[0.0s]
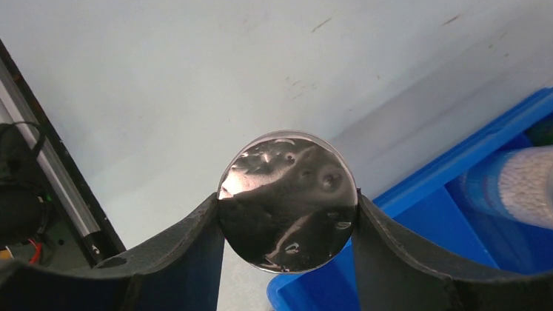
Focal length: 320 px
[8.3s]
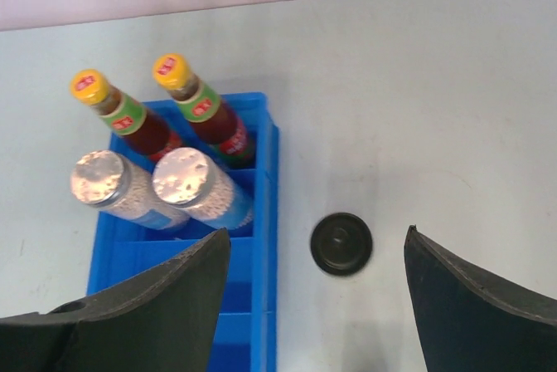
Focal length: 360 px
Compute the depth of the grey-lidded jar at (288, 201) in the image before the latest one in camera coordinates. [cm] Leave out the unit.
12.6
